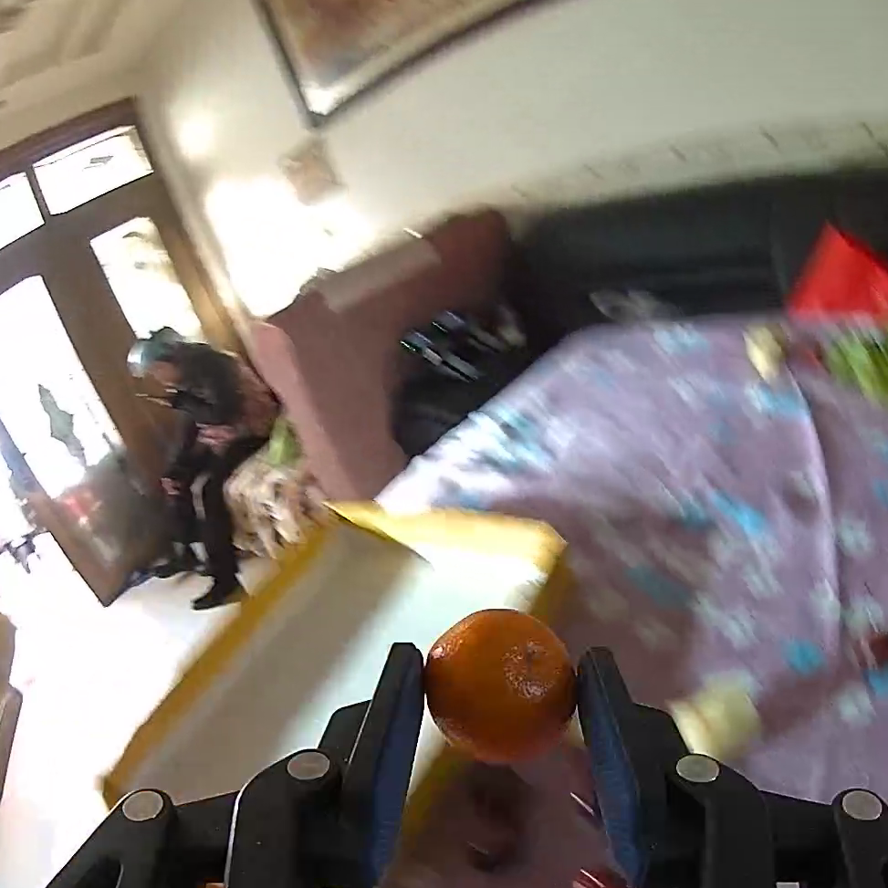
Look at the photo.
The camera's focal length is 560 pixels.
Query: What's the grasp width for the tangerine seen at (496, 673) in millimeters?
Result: ~30 millimeters
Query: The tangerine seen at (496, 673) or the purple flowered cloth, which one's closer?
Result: The tangerine
